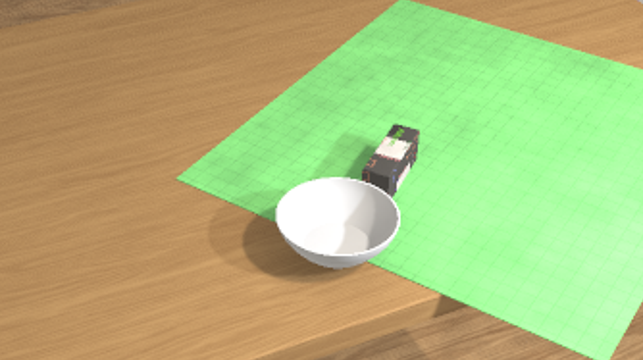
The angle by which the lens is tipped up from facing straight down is 53°.
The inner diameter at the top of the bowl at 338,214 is 4.2 inches.
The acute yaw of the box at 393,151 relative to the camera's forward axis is 22°.
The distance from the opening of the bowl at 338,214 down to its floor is 1.3 inches.
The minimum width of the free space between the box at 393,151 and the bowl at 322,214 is 0.7 inches.
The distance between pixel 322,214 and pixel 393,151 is 3.8 inches.
